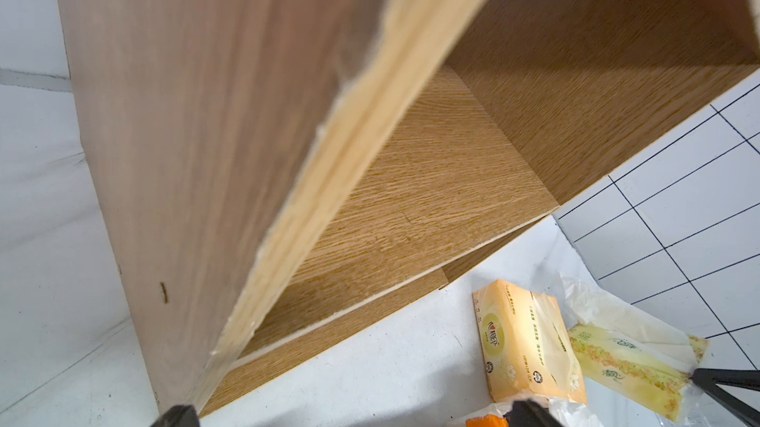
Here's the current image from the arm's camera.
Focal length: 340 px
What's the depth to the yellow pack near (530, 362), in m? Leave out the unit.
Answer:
0.349
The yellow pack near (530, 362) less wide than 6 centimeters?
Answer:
no
